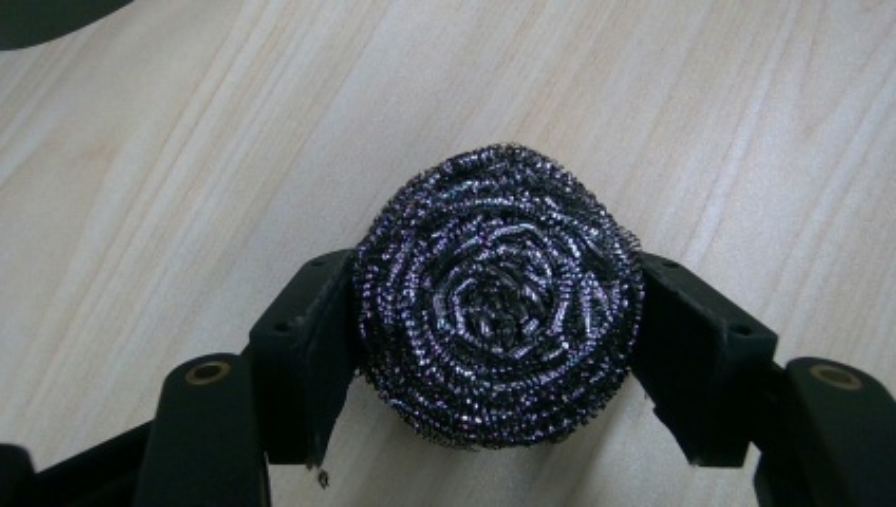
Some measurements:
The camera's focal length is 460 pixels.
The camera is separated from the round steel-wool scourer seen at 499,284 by 3 inches.
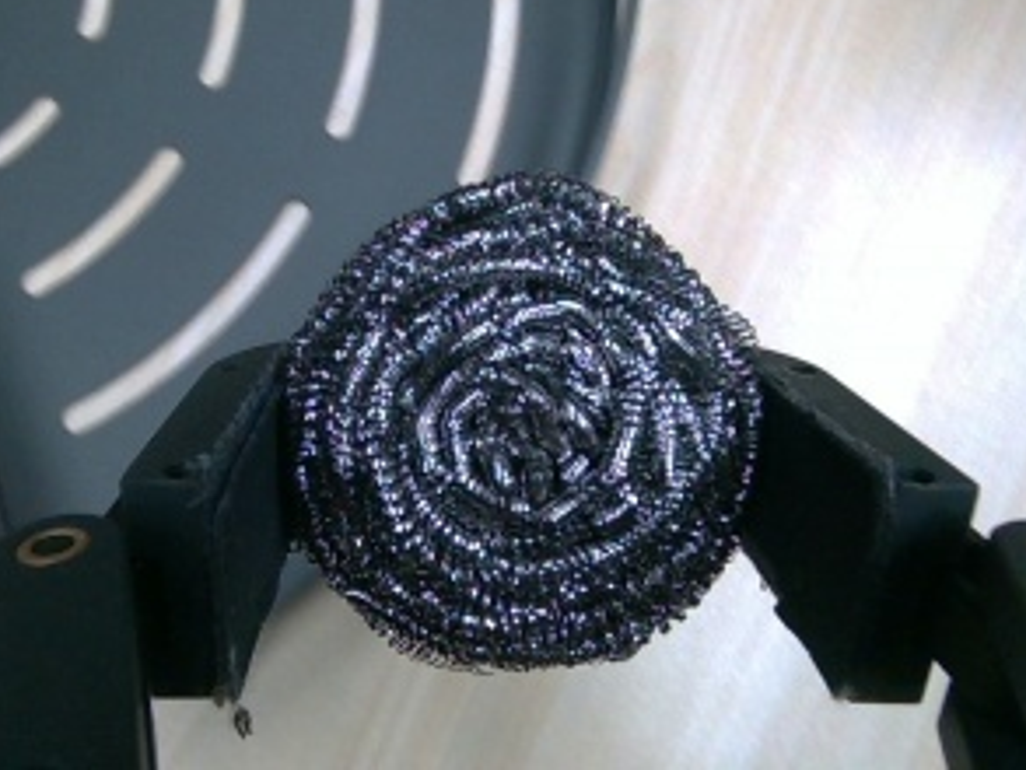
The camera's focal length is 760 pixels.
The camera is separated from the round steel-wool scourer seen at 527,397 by 3 inches.
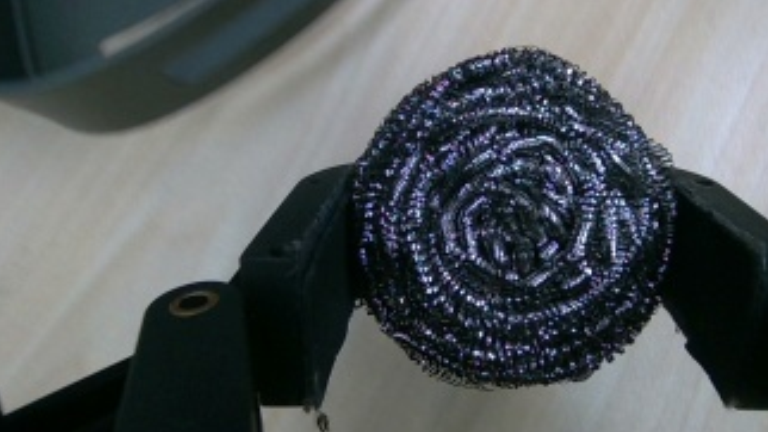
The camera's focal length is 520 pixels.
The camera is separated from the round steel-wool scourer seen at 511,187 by 3 inches.
